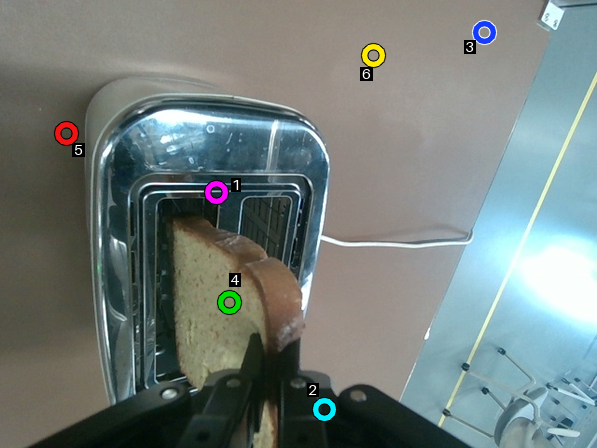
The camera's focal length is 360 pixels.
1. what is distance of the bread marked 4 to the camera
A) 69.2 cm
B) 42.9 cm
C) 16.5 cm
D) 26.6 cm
C)
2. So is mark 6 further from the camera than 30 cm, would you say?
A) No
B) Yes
B)
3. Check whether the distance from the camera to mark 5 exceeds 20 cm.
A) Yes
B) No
A)
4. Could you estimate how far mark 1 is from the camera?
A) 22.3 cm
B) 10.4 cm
A)
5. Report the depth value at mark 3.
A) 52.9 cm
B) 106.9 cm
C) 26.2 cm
A)
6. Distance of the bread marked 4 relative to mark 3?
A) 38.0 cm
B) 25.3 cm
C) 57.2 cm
C)
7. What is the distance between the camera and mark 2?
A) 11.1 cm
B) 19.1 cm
A)
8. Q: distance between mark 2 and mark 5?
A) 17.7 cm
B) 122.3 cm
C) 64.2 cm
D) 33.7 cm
D)
